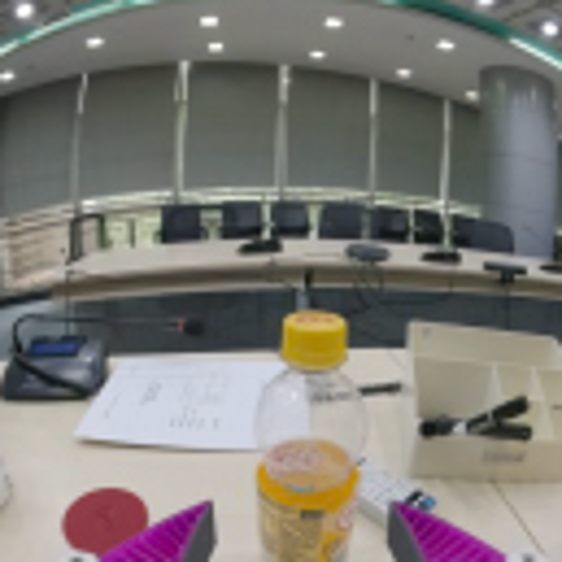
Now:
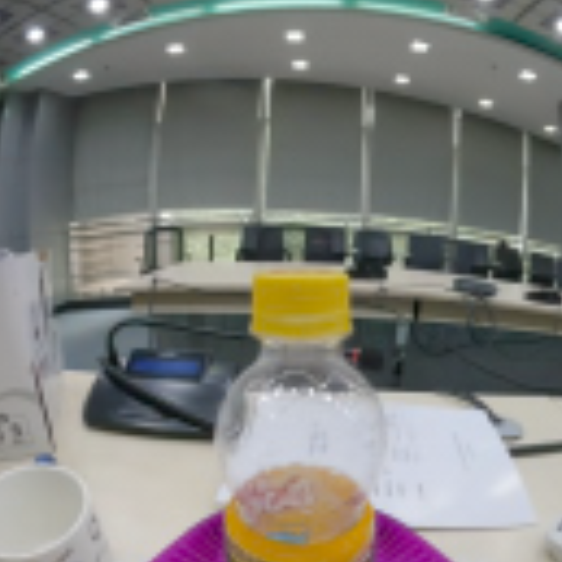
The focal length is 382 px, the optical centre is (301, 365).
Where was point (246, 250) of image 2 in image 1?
[164, 231]
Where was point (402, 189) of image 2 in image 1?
[319, 160]
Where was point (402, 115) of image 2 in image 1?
[320, 89]
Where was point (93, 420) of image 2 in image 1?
[6, 394]
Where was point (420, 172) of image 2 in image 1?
[336, 142]
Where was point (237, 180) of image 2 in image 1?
[155, 164]
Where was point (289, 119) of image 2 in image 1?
[206, 100]
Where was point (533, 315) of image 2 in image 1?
[427, 275]
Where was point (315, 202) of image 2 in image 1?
[232, 179]
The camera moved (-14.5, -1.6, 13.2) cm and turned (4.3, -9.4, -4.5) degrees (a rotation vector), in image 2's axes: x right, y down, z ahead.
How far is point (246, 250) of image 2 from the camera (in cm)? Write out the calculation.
Match in image 1: (164, 231)
Lens distortion: too large to triangulate
Depth by eye ≈ 426.6 cm
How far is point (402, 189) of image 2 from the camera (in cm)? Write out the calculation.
Match in image 1: (319, 160)
Lens distortion: too large to triangulate
Depth by eye ≈ 479.0 cm
